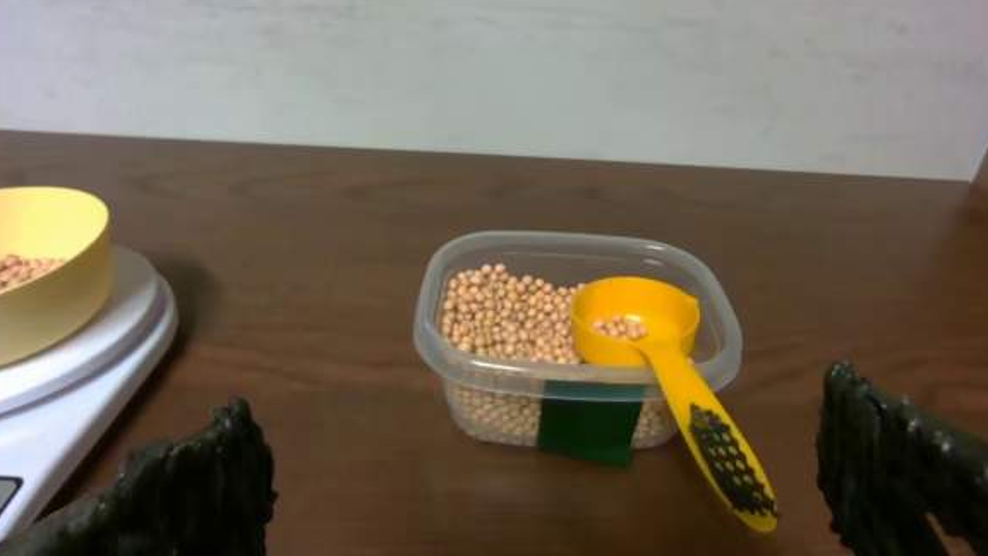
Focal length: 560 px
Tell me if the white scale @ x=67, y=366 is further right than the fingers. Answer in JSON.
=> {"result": false}
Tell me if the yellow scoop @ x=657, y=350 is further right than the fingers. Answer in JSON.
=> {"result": true}
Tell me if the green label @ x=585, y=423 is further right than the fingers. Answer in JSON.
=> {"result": true}
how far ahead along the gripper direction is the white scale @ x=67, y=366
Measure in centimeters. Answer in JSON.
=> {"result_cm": 15}
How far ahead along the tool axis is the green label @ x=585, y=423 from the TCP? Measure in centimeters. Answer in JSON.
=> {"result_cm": 13}
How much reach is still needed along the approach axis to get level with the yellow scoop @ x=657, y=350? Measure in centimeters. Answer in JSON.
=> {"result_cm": 13}
